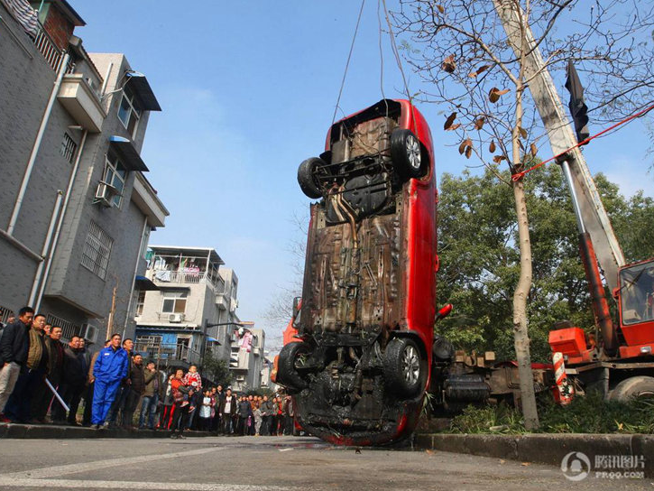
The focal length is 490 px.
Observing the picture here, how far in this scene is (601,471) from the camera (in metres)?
3.77

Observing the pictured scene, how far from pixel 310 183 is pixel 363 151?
44.2 inches

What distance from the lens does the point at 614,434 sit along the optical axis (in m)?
3.89

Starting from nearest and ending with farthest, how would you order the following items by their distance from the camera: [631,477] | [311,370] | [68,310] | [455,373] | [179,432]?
[631,477]
[311,370]
[455,373]
[179,432]
[68,310]

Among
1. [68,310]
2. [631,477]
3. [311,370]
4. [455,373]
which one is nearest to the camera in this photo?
[631,477]

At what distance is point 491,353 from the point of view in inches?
378

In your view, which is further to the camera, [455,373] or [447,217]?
[447,217]

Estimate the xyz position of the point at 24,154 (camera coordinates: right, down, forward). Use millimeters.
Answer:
(-7967, -2395, 13328)

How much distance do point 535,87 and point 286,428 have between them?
15.9m

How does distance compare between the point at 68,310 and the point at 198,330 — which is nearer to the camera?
the point at 68,310

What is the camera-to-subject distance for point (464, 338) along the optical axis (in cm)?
1885

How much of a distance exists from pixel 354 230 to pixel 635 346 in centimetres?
548

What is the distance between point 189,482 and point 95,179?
51.8 feet

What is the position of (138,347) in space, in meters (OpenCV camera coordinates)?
(-14.64, 7.89, 39.00)

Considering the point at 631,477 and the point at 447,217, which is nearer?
the point at 631,477

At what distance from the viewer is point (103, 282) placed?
58.1 feet

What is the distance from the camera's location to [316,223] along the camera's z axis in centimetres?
858

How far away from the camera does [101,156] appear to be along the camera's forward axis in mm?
16895

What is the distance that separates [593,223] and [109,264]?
15.9 meters

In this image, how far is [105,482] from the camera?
255 cm

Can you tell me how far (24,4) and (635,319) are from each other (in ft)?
52.9

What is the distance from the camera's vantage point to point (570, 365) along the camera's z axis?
9.67 meters

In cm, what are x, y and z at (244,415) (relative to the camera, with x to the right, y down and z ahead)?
(-319, 657, 1922)
